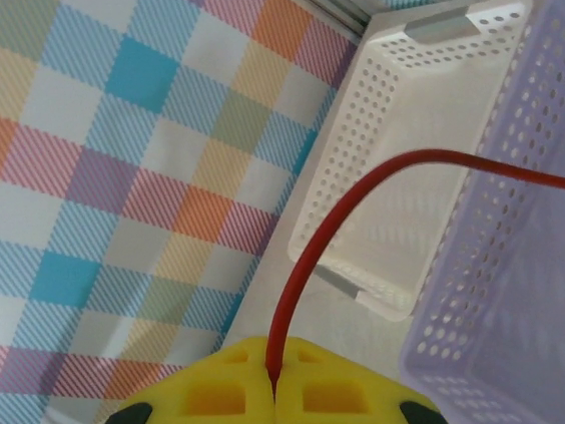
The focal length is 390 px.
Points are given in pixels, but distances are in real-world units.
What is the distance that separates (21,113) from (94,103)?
0.10m

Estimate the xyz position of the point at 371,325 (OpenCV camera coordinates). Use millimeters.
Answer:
(103, 133, 464)

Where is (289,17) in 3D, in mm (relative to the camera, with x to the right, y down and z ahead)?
(11, -326, 657)

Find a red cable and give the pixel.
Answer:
(423, 152)

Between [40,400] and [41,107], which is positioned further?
[40,400]

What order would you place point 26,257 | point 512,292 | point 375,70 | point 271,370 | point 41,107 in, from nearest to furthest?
point 271,370 < point 512,292 < point 375,70 < point 41,107 < point 26,257

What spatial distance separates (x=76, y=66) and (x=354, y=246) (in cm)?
46.0

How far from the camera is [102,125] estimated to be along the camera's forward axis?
58.0 centimetres

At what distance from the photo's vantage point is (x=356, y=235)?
1.718ft

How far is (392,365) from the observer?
0.43 meters

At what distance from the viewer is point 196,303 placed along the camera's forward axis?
2.436 feet

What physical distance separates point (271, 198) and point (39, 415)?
56.4 cm

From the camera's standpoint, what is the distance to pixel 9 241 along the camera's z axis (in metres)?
0.57

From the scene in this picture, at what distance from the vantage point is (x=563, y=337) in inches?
12.07

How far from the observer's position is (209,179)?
68.0 centimetres

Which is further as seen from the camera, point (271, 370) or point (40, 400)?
point (40, 400)

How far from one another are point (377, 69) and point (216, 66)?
0.883ft

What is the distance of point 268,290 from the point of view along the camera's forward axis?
2.180 ft
